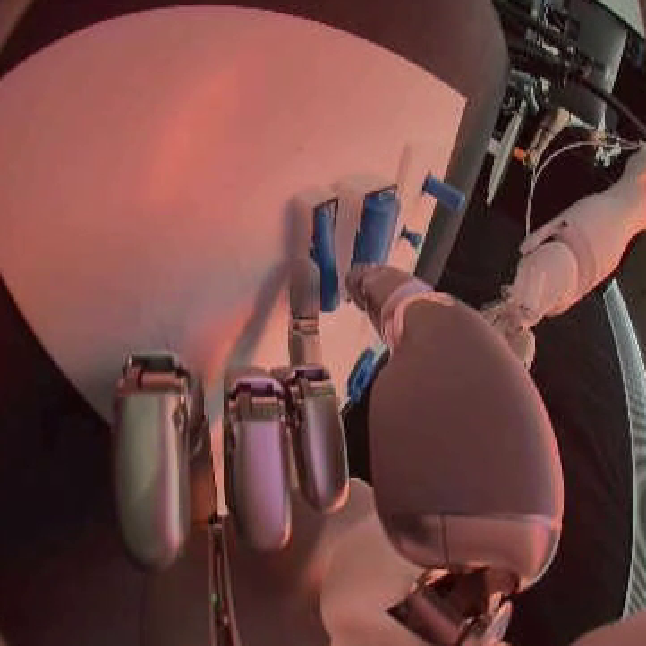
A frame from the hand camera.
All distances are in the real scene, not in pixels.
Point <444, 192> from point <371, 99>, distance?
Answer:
about 0.13m
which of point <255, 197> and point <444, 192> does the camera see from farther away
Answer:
point <444, 192>
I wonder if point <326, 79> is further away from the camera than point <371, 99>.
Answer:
no
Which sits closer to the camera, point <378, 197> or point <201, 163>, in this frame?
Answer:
point <201, 163>
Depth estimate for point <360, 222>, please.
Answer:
about 0.14m
